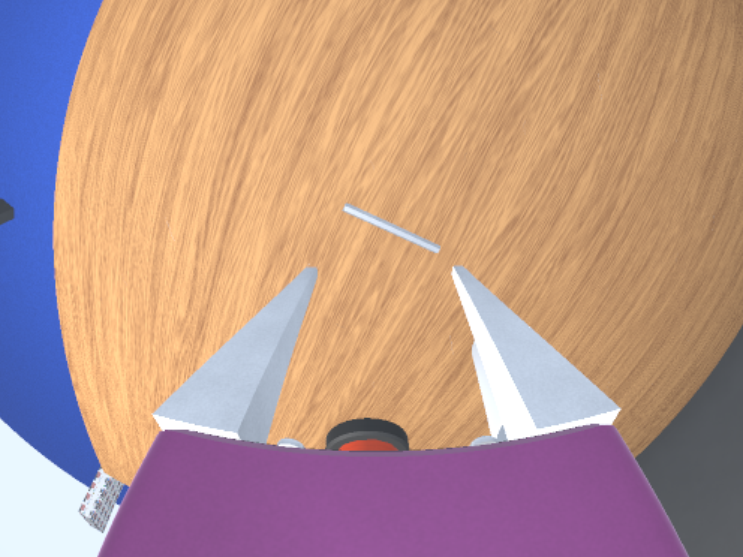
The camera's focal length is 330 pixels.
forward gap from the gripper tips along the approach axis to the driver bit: 78 mm.
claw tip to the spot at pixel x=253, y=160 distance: 126 mm.
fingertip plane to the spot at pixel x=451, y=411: 87 mm.
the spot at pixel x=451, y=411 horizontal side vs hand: Right.
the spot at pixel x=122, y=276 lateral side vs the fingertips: Left.
